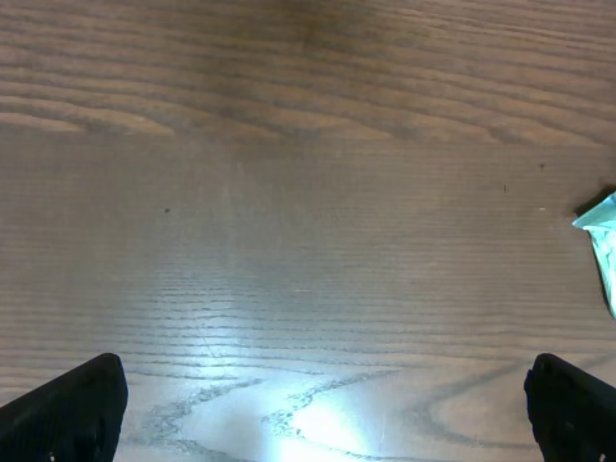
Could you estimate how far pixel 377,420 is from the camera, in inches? 13.0 inches.
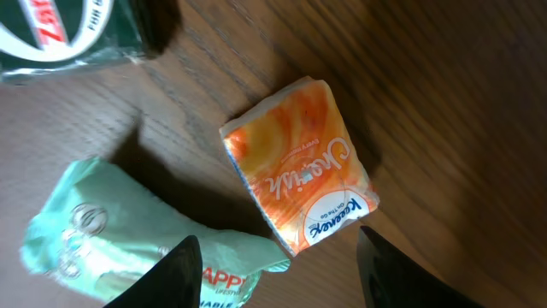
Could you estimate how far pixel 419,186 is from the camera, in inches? 6.9 inches.
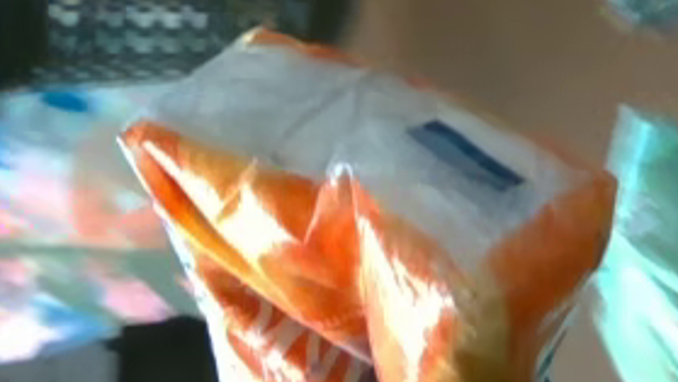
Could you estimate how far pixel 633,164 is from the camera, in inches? 7.6 inches.
